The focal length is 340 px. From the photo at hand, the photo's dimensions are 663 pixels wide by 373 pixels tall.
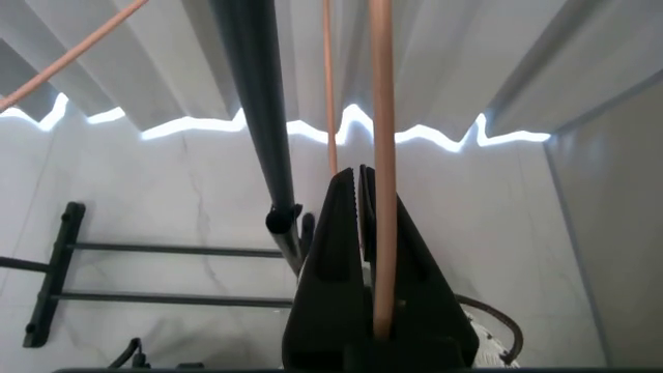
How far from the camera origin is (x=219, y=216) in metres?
1.04

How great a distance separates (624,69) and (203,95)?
1.13 metres

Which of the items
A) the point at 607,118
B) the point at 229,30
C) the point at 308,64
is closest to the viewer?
the point at 229,30

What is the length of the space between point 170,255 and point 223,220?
183mm

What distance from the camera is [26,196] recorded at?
1.02 m

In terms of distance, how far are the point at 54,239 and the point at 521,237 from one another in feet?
4.74

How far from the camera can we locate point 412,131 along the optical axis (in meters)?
1.13

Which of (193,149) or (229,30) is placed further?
(193,149)

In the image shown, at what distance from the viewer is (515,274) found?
1036 millimetres

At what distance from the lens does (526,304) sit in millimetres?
1008

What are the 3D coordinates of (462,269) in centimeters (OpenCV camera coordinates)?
(41.6, 26.0, 103.4)

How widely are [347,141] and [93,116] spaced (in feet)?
2.75

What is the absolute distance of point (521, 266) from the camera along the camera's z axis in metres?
1.04

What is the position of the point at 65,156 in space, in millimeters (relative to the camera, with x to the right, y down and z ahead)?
(-842, -93, 1063)

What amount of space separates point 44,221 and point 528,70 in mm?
1448

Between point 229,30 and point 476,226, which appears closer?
point 229,30

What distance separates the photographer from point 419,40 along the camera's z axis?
0.76 m

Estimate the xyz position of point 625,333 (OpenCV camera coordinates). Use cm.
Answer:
(83.2, 41.3, 92.3)

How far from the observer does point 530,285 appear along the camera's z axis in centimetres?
102.7

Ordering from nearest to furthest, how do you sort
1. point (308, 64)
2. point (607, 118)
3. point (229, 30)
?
point (229, 30) → point (308, 64) → point (607, 118)

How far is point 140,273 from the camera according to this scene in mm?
976

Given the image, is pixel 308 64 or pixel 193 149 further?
pixel 193 149

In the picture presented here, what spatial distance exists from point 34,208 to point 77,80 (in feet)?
1.38
